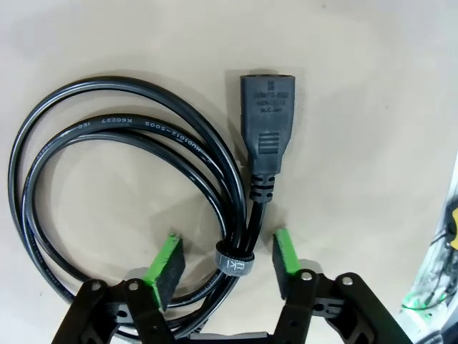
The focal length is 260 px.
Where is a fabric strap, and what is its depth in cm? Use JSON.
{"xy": [234, 261], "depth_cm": 13.1}
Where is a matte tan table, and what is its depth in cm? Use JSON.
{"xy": [372, 143], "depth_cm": 13.4}
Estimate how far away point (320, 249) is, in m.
0.163
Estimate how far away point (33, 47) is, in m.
0.093
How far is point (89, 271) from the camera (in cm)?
15.2
